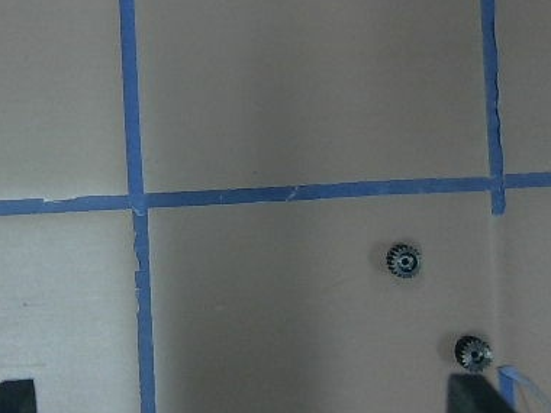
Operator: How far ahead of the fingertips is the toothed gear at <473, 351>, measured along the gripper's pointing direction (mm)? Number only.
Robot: 277
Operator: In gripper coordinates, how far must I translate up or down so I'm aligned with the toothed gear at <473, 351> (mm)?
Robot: down by 108
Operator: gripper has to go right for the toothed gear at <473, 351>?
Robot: yes
